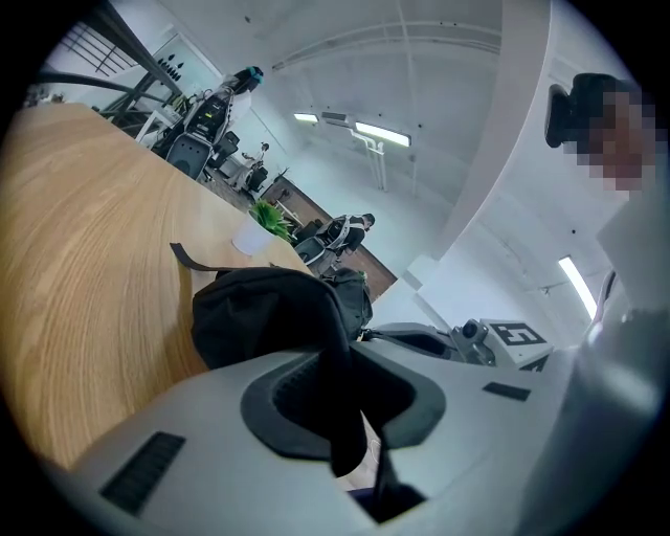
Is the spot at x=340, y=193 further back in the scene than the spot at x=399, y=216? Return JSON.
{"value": true}
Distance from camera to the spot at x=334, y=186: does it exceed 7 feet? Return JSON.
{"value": true}
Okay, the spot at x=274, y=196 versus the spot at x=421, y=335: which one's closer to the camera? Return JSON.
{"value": "spot at x=421, y=335"}
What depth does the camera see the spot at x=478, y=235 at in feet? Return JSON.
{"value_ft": 8.0}
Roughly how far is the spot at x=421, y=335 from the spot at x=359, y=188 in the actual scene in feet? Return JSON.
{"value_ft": 13.2}
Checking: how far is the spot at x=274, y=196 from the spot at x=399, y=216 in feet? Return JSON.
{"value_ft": 11.9}
